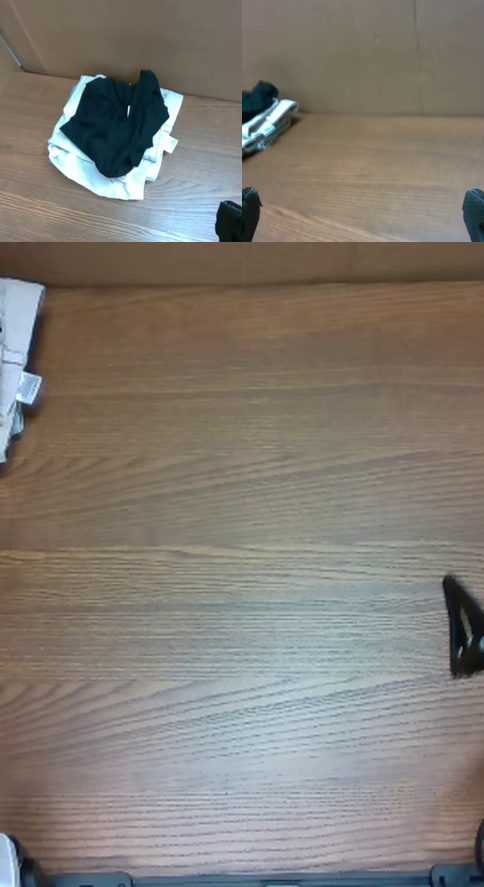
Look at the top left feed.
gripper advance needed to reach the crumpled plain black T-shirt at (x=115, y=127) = 37.7 centimeters
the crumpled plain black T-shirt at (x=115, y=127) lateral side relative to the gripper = right
